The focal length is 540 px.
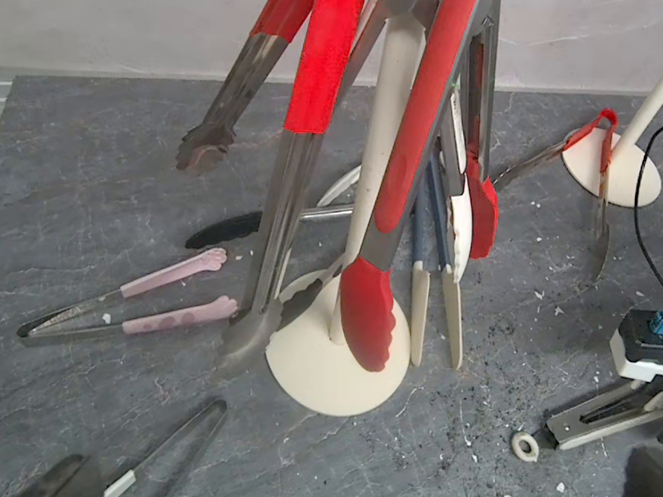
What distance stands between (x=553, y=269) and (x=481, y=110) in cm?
38.5

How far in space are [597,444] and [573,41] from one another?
0.543 metres

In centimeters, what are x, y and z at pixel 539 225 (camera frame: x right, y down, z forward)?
(25.4, -2.8, 63.8)

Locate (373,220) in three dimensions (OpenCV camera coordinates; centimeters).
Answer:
(2.1, -1.4, 25.9)

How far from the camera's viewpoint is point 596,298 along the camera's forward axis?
0.589 m

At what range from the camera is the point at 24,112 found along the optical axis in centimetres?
63.4

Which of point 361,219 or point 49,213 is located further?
point 49,213

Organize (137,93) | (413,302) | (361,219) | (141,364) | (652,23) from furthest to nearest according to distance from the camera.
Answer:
1. (652,23)
2. (137,93)
3. (413,302)
4. (141,364)
5. (361,219)

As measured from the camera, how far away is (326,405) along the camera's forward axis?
48.4cm

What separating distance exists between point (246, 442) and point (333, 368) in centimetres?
9.3

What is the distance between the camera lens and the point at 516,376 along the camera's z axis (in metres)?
0.525

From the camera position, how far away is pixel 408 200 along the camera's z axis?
0.249 metres

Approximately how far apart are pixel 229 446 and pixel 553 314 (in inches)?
13.64

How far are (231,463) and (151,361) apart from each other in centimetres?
11.0

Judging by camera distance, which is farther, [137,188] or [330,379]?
[137,188]

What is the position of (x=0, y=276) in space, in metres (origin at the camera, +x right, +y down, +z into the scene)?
(-0.302, 0.020, 0.518)

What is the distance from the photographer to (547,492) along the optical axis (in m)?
0.470

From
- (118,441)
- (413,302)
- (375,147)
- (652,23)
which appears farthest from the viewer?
(652,23)

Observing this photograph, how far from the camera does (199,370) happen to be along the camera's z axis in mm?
491

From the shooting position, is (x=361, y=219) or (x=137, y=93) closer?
(x=361, y=219)

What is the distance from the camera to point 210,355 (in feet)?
1.638

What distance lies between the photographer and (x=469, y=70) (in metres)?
0.253

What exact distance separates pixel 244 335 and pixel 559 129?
60.5 centimetres
